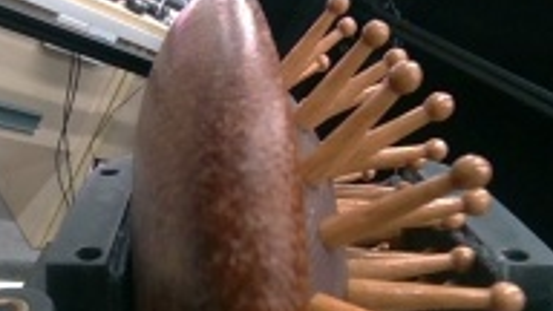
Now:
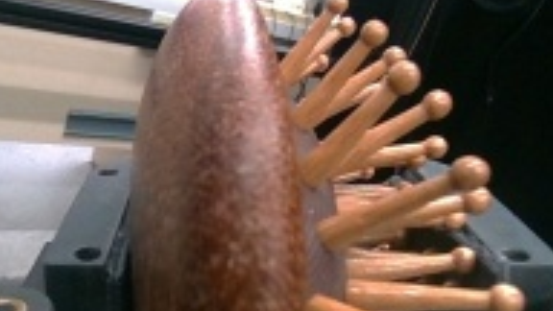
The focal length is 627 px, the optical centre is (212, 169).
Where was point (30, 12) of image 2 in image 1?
out of view
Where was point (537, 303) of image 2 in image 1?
on the gripper
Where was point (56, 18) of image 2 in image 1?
out of view
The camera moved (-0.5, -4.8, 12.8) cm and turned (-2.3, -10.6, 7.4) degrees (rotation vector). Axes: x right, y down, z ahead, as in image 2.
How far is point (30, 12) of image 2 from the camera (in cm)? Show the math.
Same point in image 1: out of view, so can't triangulate
Depth ~ 94.0 cm
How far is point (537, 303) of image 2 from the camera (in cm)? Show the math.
Same point in image 1: it moves with the camera, so can't triangulate
Depth ~ 8.3 cm
